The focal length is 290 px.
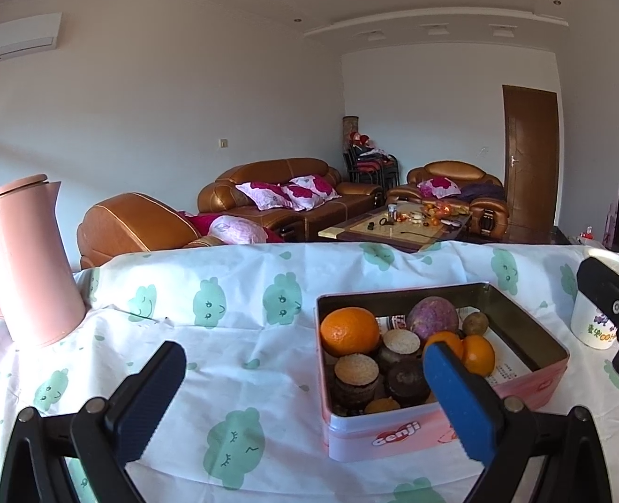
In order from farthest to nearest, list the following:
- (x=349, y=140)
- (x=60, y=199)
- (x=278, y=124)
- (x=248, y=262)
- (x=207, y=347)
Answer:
(x=349, y=140)
(x=278, y=124)
(x=60, y=199)
(x=248, y=262)
(x=207, y=347)

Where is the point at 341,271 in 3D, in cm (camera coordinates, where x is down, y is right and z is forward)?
(2.3, 3.6, 32.3)

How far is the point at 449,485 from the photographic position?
11.7cm

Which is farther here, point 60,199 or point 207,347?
point 60,199

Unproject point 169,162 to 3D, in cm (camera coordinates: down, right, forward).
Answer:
(-81.7, -125.6, 228.5)

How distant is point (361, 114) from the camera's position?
4311 mm

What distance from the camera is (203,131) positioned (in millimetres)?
2509

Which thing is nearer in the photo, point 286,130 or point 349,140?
point 286,130

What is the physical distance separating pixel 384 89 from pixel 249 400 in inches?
188.99

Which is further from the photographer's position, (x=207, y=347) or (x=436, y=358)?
(x=207, y=347)

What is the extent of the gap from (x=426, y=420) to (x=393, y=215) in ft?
6.271

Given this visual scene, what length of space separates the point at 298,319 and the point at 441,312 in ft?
0.485

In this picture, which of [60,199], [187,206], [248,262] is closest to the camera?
[248,262]

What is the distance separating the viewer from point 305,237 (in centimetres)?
240.4

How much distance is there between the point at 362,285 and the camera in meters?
0.319

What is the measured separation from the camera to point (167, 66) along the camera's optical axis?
2015 mm

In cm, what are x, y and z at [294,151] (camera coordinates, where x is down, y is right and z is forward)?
(-129.5, -19.4, 357.4)

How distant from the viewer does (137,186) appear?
2071 mm

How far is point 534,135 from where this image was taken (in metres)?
2.931

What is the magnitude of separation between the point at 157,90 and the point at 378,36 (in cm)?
327.2

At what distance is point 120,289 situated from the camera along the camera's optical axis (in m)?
0.330

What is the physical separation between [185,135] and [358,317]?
2710 millimetres

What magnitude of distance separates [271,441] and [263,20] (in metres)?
4.043
